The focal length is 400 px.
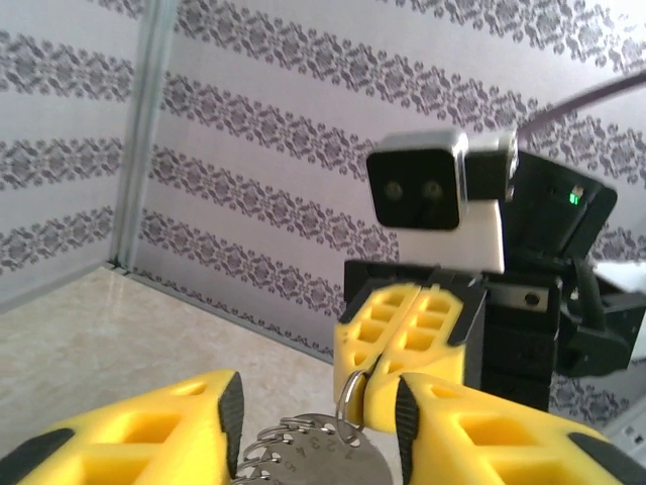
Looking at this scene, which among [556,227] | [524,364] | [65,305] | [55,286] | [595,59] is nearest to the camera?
[524,364]

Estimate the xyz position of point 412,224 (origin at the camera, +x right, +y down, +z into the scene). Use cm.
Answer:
(4.7, -1.0, 19.5)

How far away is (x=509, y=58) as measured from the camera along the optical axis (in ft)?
1.907

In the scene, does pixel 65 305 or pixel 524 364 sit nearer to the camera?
pixel 524 364

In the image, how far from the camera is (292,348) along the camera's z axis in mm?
725

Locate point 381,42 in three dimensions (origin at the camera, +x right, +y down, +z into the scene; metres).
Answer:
(0.101, -0.316, 0.615)

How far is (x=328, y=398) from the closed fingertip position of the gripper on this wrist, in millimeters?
558

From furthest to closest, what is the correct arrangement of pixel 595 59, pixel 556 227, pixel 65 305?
pixel 65 305 > pixel 595 59 > pixel 556 227

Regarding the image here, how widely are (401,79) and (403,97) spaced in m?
0.028

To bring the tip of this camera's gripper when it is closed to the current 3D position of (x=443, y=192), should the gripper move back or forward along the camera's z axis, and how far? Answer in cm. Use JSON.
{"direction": "forward", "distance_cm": 8.3}

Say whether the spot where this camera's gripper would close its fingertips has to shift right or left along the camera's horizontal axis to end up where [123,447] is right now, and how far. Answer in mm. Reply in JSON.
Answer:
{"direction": "left", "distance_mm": 30}

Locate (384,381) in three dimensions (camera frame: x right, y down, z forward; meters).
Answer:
(0.022, 0.044, 0.128)

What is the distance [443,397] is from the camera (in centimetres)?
7.8

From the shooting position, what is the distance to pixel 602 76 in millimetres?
562

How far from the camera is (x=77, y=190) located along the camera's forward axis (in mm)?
670

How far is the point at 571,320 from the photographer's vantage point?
0.247 meters

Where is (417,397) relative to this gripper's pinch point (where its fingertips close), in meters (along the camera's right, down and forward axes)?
(0.019, -0.004, -0.015)

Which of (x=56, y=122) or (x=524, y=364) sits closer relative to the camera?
(x=524, y=364)

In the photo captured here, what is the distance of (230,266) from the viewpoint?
0.792m

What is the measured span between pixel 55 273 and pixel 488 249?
0.736 metres

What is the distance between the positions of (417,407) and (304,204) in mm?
651

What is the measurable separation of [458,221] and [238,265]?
0.646 metres

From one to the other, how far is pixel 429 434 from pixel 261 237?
2.296 ft

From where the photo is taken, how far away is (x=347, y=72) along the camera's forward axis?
0.639 metres

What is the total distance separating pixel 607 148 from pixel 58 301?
877 mm

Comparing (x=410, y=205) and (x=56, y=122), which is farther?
(x=56, y=122)

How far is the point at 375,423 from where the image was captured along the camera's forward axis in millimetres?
128
